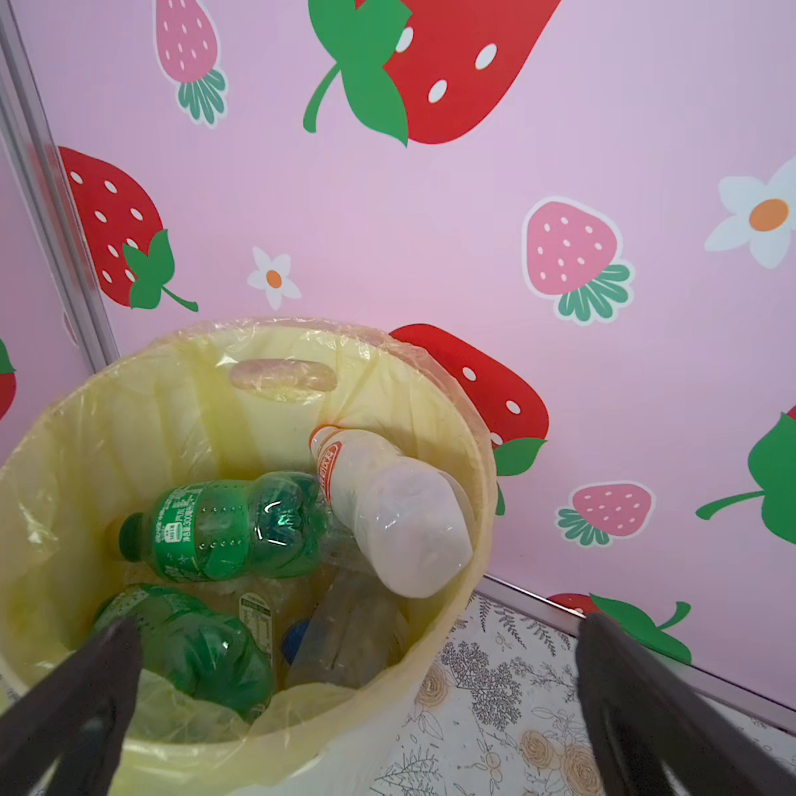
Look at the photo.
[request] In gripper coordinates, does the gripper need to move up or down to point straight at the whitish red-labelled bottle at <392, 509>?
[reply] down
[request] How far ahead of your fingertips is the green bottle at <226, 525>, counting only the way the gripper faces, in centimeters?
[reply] 15.4 centimetres
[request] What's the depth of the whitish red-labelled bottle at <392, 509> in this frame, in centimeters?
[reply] 20.1 centimetres
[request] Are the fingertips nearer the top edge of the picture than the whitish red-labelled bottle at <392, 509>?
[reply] no
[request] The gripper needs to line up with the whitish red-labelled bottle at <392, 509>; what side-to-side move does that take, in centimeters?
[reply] right by 1.7 centimetres
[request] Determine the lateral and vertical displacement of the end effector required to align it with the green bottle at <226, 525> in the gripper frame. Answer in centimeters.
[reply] left by 8.1 centimetres and down by 11.1 centimetres
